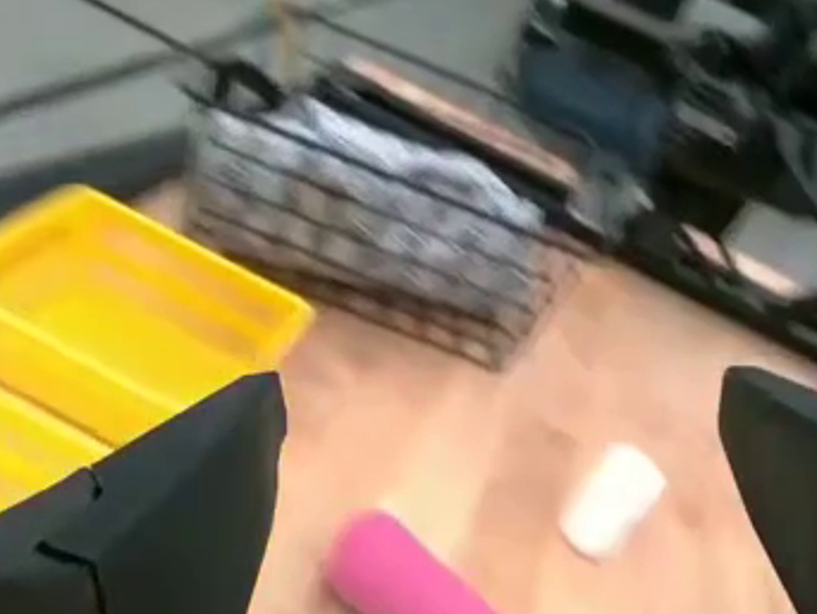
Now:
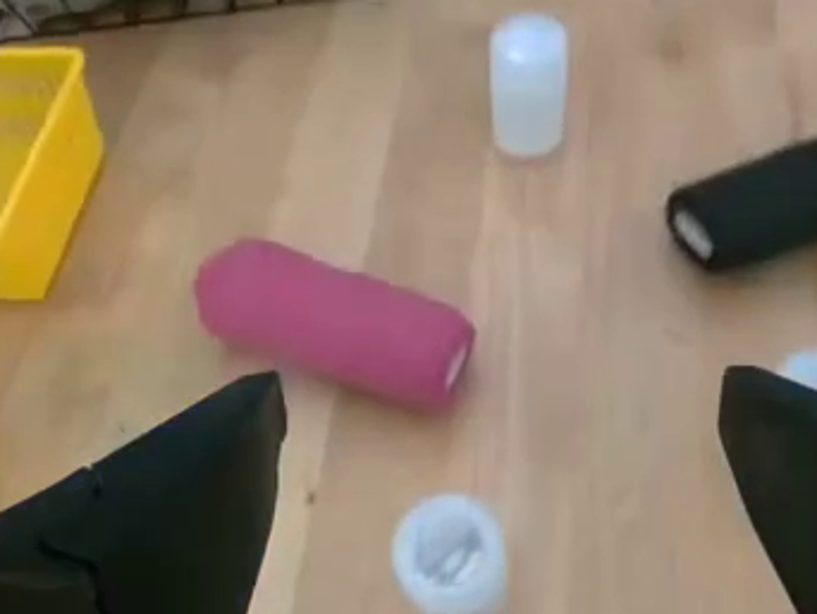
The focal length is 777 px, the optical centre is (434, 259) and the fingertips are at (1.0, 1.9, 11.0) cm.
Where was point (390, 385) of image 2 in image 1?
out of view
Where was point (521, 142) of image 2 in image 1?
[588, 536]
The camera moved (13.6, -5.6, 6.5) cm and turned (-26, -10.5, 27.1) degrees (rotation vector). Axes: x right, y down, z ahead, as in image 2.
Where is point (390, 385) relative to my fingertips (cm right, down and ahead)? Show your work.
Match in image 1: out of view, so can't triangulate
Depth by eye ≈ 27.4 cm
Right of the camera = (x - centre x) × depth / focal length = (390 - 434) × 27.4 / 777 = -1.6 cm
Down from the camera = (y - centre y) × depth / focal length = (385 - 259) × 27.4 / 777 = 4.4 cm
Offset = (right, down, depth) - fingertips = (-1.6, 4.4, 27.4) - (1.0, 1.9, 11.0) = (-2.6, 2.5, 16.4) cm
Between the fingers? no
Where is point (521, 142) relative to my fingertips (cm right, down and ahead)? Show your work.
Match in image 1: (588, 536)
Lens distortion: small
With the camera's turn undone = (588, 536) rotated by (26, 10.5, -27.1) degrees = (764, 52)
Disparity in x = 764 - 521 = 243 px
Pixels from centre = 764 - 434 = 330 px
Depth = (focal length × move right - pixels from centre × move ahead) / disparity = (777 × 13.6 - 330 × 6.5) / 243 = (10567.2 - 2145) / 243 = 8422.2 / 243 = 34.7 cm
Right of the camera = (x - centre x) × depth / focal length = (521 - 434) × 34.7 / 777 = 3.9 cm
Down from the camera = (y - centre y) × depth / focal length = (142 - 259) × 34.7 / 777 = -5.2 cm
Offset = (right, down, depth) - fingertips = (3.9, -5.2, 34.7) - (1.0, 1.9, 11.0) = (2.9, -7.1, 23.7) cm
Between the fingers? no
